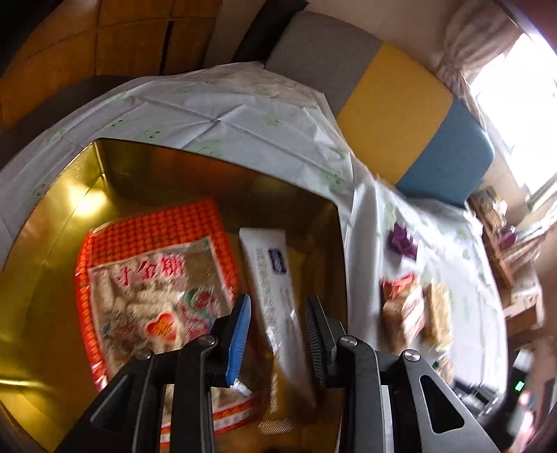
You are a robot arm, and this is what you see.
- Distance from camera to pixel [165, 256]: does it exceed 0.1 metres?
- Yes
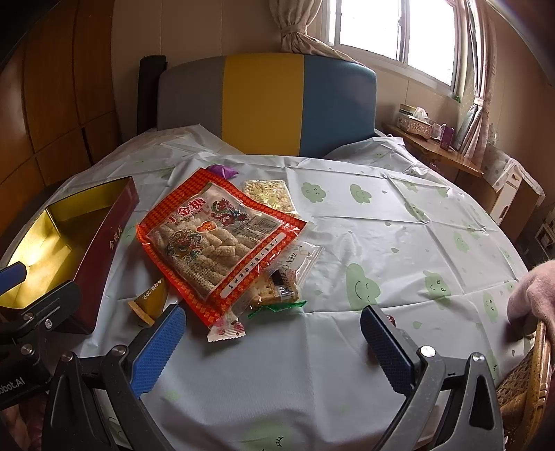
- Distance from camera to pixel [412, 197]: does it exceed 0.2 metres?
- Yes
